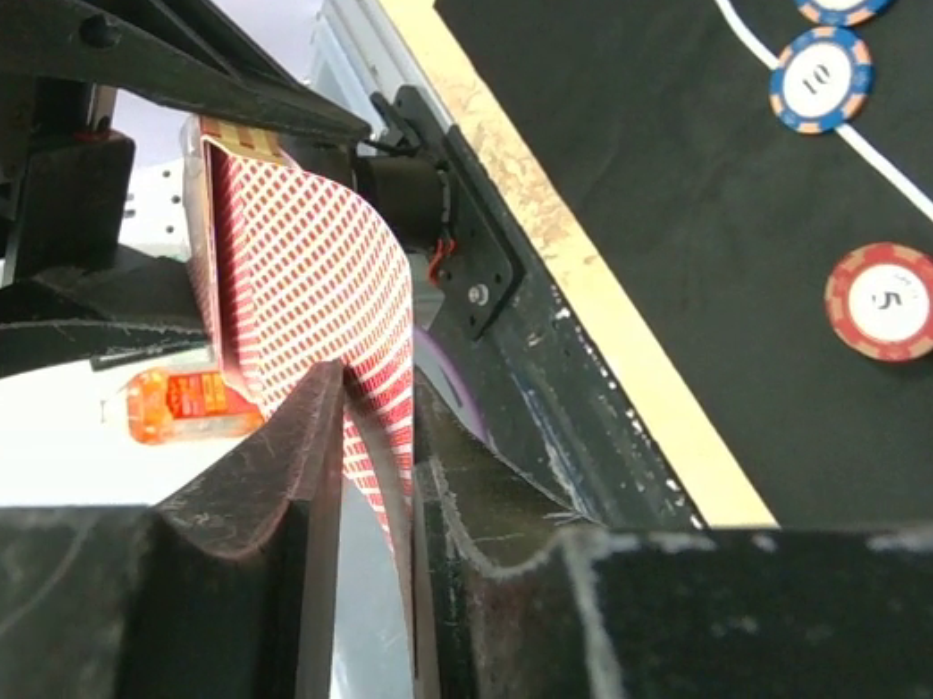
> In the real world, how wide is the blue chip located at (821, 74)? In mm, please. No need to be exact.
About 37 mm
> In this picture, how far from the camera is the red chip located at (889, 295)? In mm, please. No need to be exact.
About 263 mm
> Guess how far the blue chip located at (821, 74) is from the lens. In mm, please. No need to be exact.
About 293 mm
